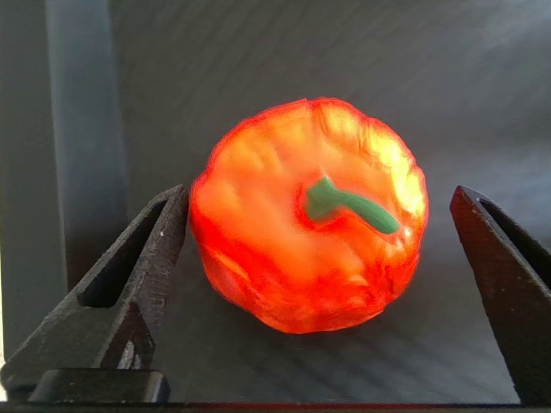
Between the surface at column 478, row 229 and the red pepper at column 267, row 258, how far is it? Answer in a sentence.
The straight-line distance between the red pepper at column 267, row 258 and the surface at column 478, row 229 is 6.2 centimeters.
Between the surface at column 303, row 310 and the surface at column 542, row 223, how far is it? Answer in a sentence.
The straight-line distance between the surface at column 542, row 223 and the surface at column 303, row 310 is 12.5 centimeters.
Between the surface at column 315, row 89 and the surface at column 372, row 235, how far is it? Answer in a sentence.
The straight-line distance between the surface at column 372, row 235 and the surface at column 315, row 89 is 10.5 centimeters.
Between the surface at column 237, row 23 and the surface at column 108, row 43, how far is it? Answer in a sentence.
The straight-line distance between the surface at column 108, row 43 and the surface at column 237, row 23 is 7.1 centimeters.
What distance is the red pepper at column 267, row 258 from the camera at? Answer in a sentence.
The camera sees the red pepper at column 267, row 258 at a depth of 11.3 centimeters.
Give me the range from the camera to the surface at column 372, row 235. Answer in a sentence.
Measured from the camera, the surface at column 372, row 235 is 11.0 centimeters away.
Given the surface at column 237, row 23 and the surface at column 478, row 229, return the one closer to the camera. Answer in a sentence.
Of the surface at column 237, row 23 and the surface at column 478, row 229, nearest the camera position is the surface at column 478, row 229.
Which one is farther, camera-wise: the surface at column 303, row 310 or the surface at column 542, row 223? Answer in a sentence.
Given the surface at column 303, row 310 and the surface at column 542, row 223, the farther one from the lens is the surface at column 542, row 223.
